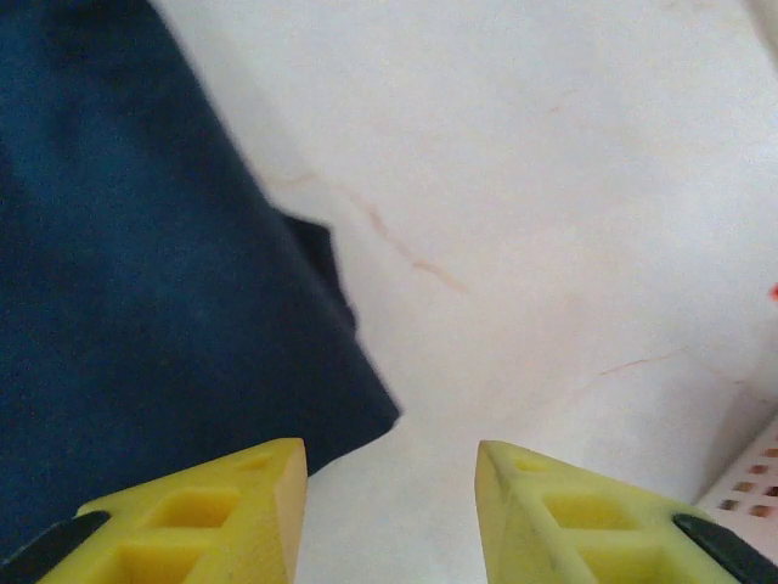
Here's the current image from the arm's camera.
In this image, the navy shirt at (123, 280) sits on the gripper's left.
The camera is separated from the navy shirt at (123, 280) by 5.2 inches.
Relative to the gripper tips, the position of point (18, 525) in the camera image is lower.
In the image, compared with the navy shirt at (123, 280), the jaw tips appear lower.
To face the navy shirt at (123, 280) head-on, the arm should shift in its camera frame up.
